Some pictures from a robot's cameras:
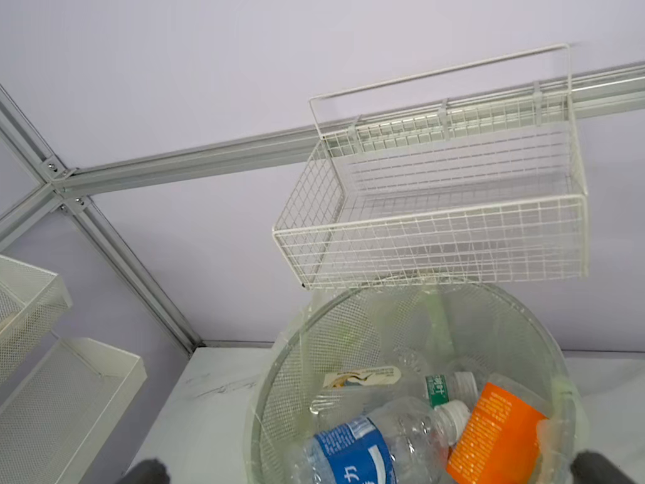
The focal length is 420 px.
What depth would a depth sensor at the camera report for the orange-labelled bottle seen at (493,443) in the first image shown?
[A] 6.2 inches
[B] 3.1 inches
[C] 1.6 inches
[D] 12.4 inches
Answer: D
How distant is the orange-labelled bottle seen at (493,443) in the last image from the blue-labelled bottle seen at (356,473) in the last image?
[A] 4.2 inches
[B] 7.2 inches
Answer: A
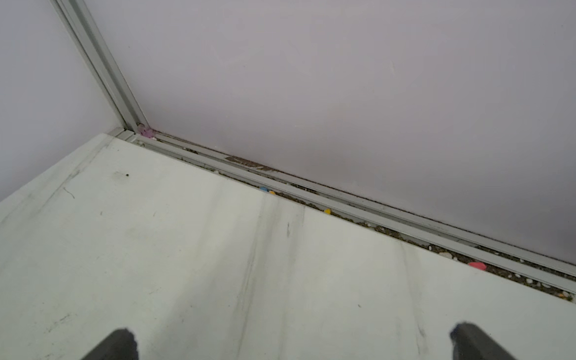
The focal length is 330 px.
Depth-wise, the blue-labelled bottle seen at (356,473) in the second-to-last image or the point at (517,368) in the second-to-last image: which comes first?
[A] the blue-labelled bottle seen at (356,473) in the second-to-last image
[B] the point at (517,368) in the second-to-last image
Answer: A
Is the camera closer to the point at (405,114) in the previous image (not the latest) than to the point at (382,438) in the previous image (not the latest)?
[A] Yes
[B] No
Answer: B
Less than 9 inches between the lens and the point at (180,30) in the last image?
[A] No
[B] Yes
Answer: A
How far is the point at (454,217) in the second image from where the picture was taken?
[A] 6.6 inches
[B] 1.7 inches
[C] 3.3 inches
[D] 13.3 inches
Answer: D
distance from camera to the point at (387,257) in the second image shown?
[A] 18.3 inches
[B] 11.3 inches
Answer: B
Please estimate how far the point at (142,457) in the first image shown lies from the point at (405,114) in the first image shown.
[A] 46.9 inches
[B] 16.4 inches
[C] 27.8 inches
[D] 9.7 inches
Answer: C
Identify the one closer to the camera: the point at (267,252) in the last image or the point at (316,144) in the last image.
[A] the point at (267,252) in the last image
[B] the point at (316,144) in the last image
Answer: A
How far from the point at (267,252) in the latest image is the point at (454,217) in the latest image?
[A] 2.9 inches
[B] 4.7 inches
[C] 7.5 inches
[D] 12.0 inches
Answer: C
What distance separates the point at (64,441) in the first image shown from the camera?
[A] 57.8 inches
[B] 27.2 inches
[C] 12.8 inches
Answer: B
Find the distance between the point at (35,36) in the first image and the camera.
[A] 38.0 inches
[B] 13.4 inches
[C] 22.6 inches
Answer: C
